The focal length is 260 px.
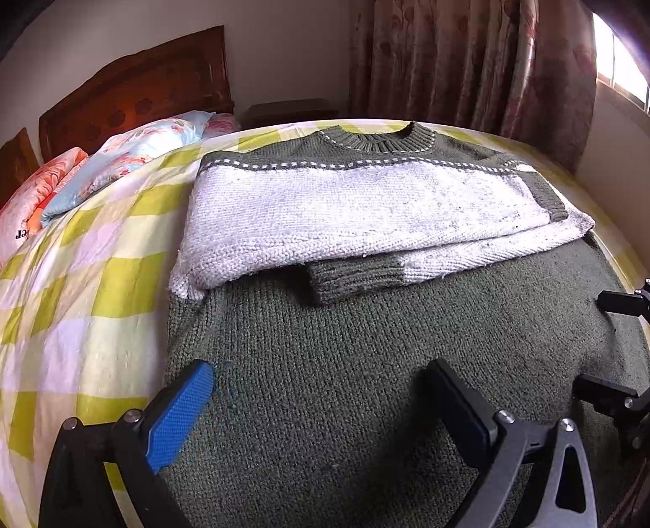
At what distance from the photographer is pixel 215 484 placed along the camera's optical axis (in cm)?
6.8

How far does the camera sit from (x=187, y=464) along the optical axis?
7.2 cm

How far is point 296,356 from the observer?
110mm

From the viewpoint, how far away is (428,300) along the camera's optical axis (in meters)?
0.131

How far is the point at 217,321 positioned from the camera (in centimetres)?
12.0

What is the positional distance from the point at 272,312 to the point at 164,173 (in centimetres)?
25.8

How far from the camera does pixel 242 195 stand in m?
0.167

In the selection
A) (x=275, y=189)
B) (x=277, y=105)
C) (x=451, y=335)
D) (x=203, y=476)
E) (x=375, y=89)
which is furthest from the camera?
(x=277, y=105)

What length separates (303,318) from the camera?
12.3 centimetres

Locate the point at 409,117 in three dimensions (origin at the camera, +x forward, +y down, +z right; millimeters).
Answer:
(892, -606, 344)

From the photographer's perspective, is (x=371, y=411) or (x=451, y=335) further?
(x=451, y=335)

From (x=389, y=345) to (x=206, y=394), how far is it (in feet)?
0.280

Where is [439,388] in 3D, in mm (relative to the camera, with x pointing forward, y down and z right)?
(89, 50, 48)

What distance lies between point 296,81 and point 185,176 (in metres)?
1.493

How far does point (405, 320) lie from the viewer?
0.123 m

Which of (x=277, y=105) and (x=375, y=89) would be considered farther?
(x=277, y=105)

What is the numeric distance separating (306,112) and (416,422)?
1.454 metres

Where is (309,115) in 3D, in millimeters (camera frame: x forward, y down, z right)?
(1241, -817, -75)

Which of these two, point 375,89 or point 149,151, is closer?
point 149,151

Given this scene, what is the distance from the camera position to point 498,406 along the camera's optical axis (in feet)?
0.290

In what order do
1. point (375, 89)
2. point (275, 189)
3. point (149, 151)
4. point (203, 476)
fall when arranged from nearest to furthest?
point (203, 476) < point (275, 189) < point (149, 151) < point (375, 89)

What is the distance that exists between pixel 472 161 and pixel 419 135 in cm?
8.9

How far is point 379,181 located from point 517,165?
206 mm
